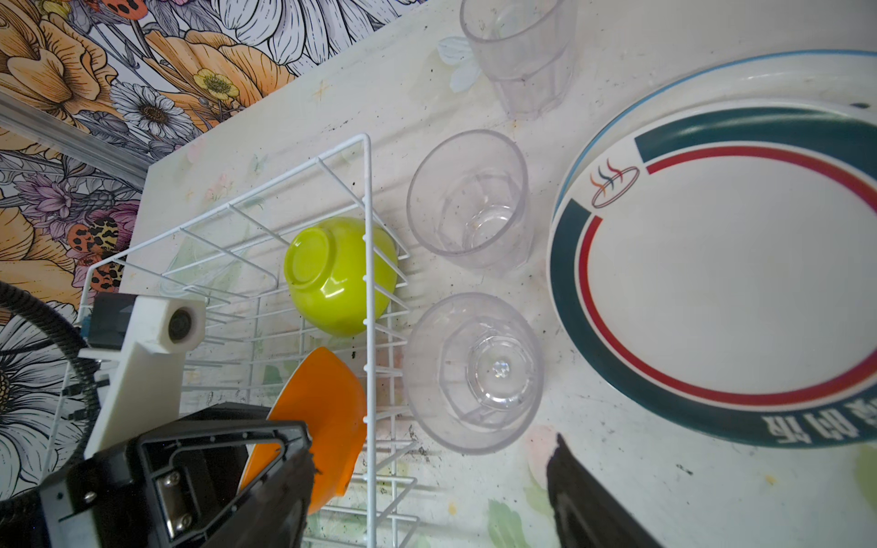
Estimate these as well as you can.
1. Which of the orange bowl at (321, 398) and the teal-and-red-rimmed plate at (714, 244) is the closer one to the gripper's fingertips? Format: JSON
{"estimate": "orange bowl"}
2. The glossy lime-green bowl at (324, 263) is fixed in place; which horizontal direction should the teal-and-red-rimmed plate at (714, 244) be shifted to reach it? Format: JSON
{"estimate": "left"}
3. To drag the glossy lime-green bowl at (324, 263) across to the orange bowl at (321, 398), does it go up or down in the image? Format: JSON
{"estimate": "down"}
